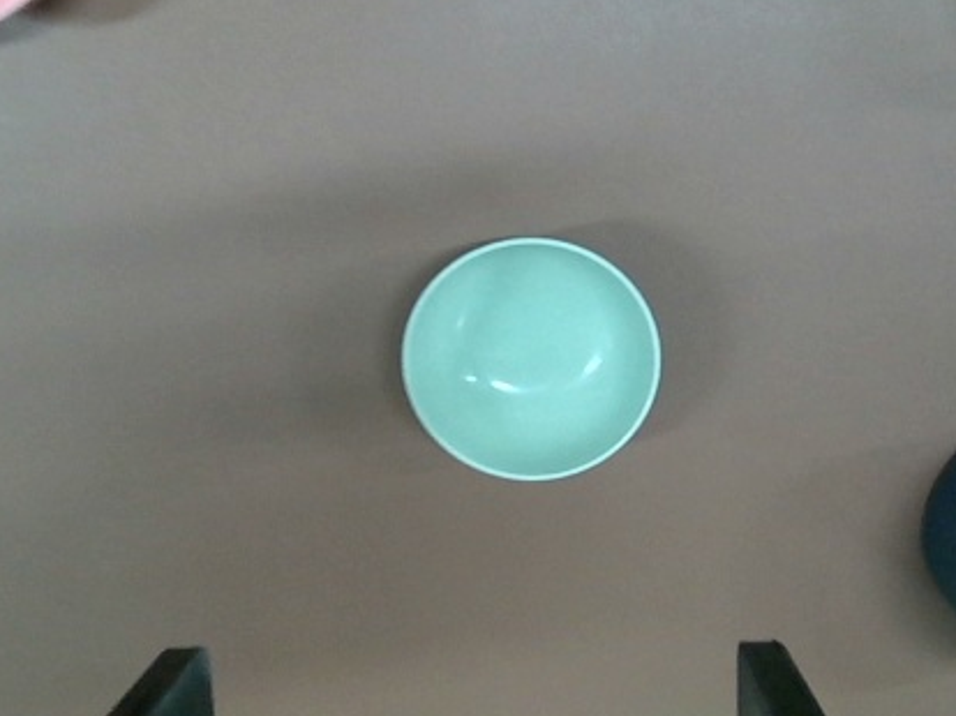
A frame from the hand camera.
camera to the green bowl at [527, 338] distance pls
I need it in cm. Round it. 51
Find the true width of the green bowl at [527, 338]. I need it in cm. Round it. 14
